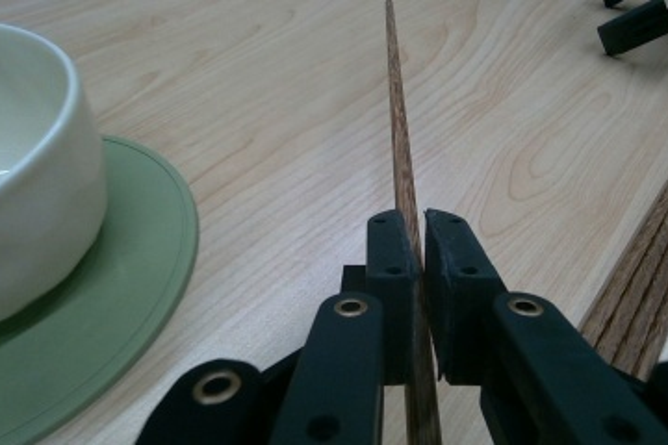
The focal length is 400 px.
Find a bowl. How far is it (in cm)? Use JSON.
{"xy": [41, 143], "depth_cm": 11.0}
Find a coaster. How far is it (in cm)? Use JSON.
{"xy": [56, 353], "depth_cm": 14.1}
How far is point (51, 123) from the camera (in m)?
0.16
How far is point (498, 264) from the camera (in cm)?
17.7
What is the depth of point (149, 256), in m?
0.17
